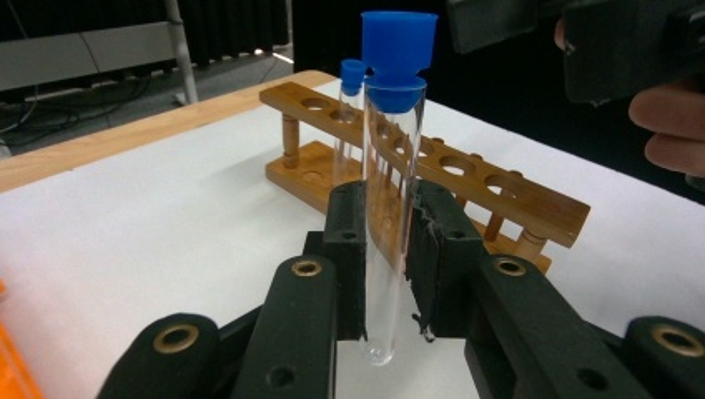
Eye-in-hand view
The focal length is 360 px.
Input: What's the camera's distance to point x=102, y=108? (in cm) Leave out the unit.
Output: 168.2
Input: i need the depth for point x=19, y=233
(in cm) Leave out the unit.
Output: 26.4
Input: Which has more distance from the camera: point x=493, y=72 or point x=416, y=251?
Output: point x=493, y=72
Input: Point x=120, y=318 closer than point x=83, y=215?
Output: Yes
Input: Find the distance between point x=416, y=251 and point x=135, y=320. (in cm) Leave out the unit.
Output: 20.5
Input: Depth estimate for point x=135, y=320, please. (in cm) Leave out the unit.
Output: 21.9
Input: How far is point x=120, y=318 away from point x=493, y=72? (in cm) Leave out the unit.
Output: 91.7
